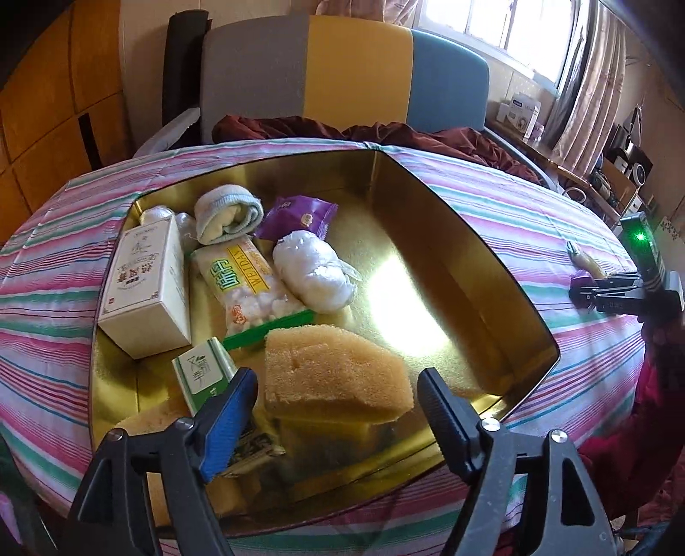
1. How far from the camera would you say the point at (287, 505) is? (in cm) Round it. Tell me briefly.
11cm from the camera.
2. How far from the camera would you say the point at (288, 198) is? (in cm) Round it. Tell me briefly.
23cm from the camera.
3. How far from the camera would you say the point at (216, 348) is? (in cm) Round it. Tell me briefly.
13cm from the camera.
4. How far from the camera would you say the point at (233, 193) is? (in cm) Round it. Tell me briefly.
19cm from the camera.
5. How far from the camera would you say the point at (152, 321) is? (in cm) Round it. Tell me briefly.
13cm from the camera.
6. How far from the camera would you say the point at (341, 336) is? (in cm) Round it. Tell me briefly.
11cm from the camera.
